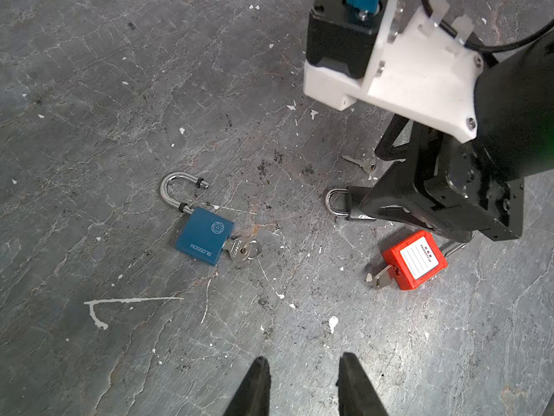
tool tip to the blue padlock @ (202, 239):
15.7 cm
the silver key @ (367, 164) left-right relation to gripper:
right
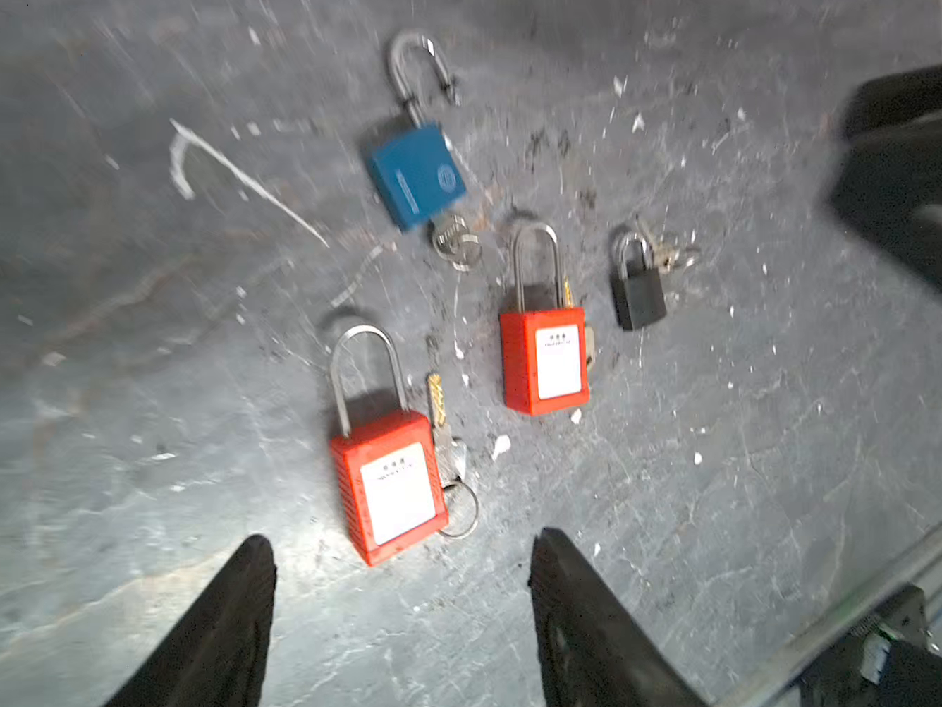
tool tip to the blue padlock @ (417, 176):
14.6 cm
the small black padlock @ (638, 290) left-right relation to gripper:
right
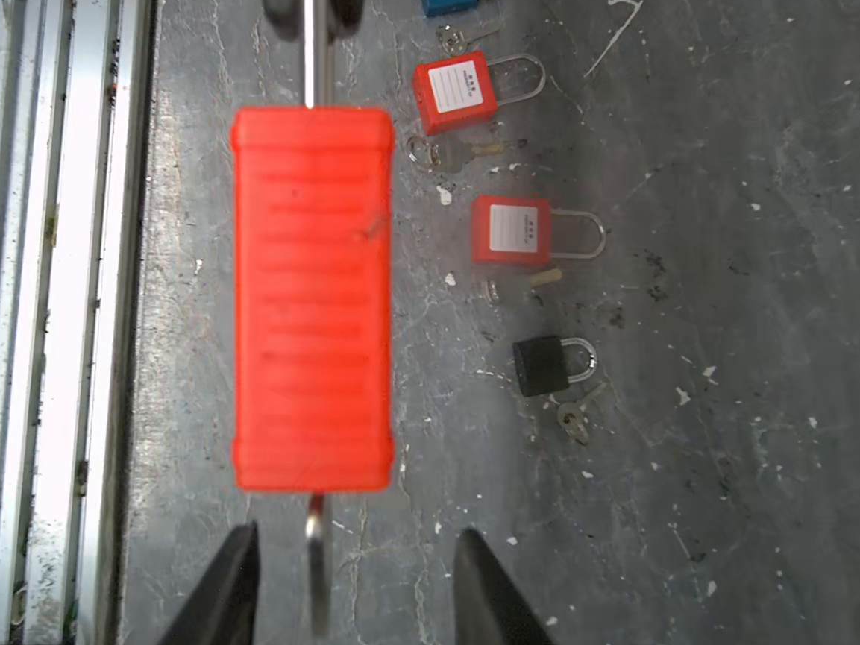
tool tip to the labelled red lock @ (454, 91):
27.9 cm
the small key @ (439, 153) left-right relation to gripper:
right
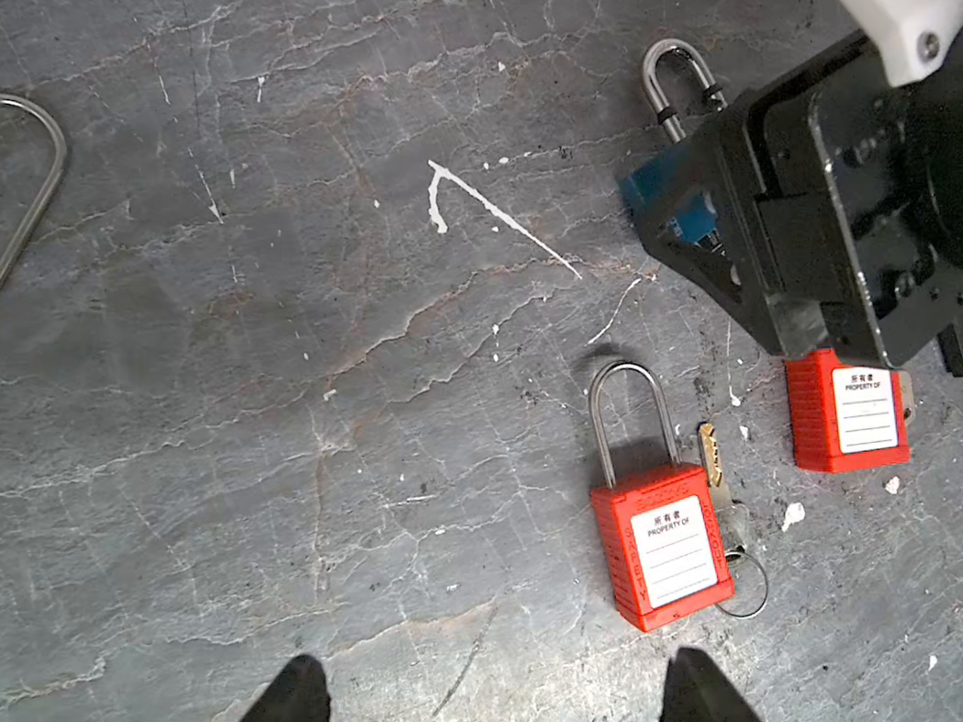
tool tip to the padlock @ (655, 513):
13.6 cm
